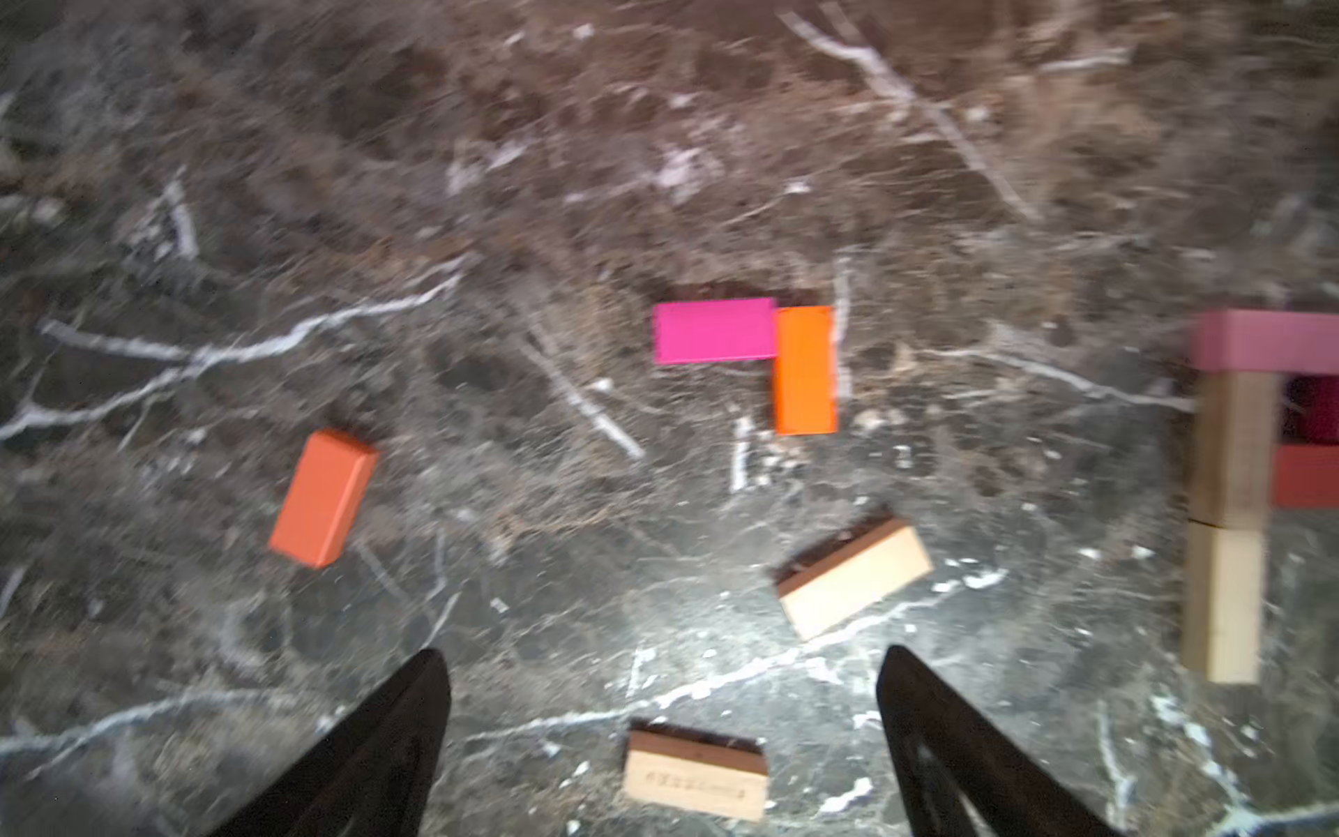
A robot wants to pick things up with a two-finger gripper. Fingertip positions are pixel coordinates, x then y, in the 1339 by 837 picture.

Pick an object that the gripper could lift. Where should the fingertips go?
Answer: [[826, 532], [868, 616]]

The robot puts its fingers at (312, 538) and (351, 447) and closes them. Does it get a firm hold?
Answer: No

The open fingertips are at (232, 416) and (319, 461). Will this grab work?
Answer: No

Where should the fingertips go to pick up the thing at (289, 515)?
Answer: [[287, 472], [375, 514]]

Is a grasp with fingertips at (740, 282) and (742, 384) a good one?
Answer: Yes

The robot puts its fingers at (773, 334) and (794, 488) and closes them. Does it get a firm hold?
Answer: No

